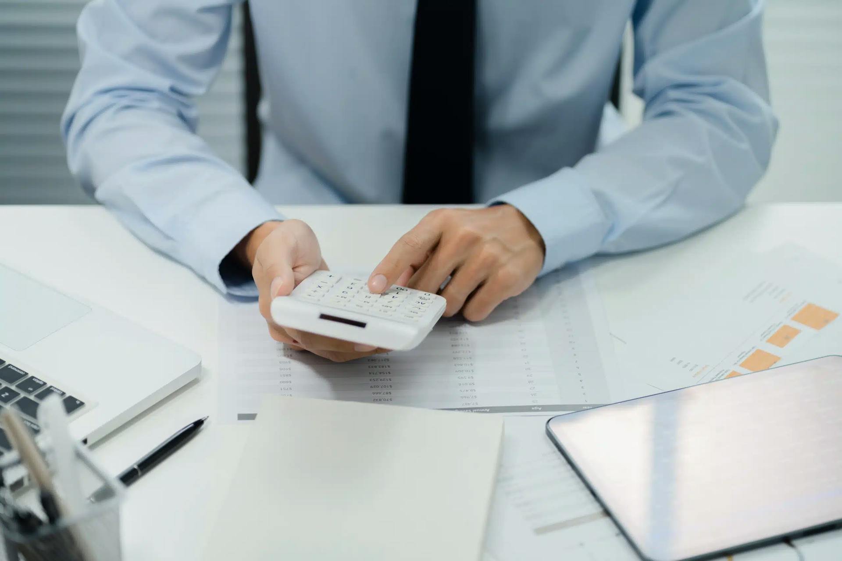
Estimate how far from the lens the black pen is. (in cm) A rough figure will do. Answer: 78 cm.
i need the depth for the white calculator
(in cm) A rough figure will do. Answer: 81 cm from the camera.
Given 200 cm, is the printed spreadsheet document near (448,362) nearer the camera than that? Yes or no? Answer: Yes.
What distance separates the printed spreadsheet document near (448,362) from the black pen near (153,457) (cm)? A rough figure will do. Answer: Close to 23 cm.
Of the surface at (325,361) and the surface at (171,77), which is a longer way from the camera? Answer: The farther one is the surface at (171,77).
